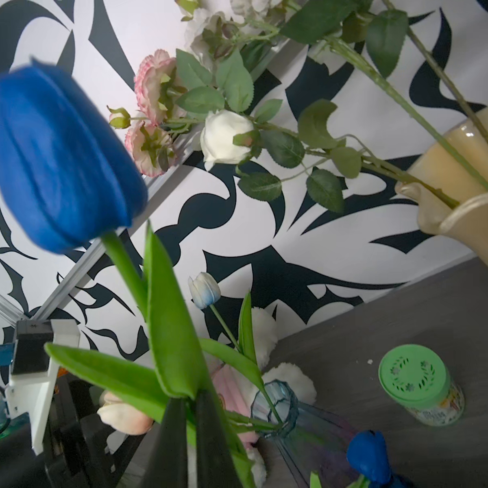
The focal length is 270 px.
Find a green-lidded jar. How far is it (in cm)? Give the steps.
Location: (415, 380)
Edges: (403, 406), (443, 363)
Span in the image = sqrt((443 - 403)^2 + (406 - 363)^2) = 59 px
Physical span: about 6.0 cm
Depth = focal length * physical span / span in the image = 270 * 6.0 / 59 = 27.5 cm
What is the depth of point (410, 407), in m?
0.30
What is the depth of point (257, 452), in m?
0.42
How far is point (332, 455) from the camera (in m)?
0.29
